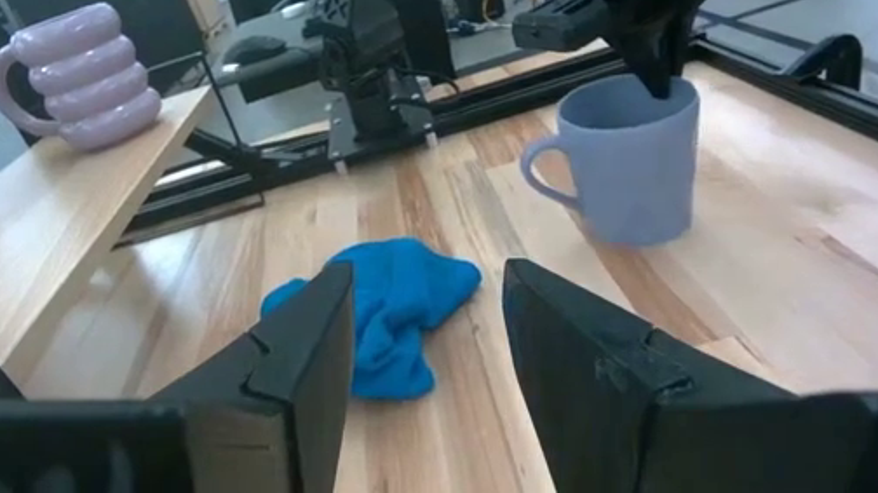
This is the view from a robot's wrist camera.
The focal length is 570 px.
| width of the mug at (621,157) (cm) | 11 |
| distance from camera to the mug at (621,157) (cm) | 35 |
